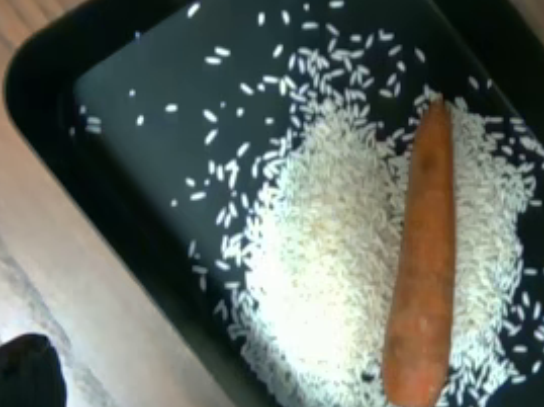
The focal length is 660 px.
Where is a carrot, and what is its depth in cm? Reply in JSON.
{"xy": [419, 256], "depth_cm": 27.3}
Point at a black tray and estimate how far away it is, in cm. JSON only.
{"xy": [104, 114], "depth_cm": 27.2}
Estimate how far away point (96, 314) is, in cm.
26.4
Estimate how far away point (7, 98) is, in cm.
23.5
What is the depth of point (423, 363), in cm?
26.2
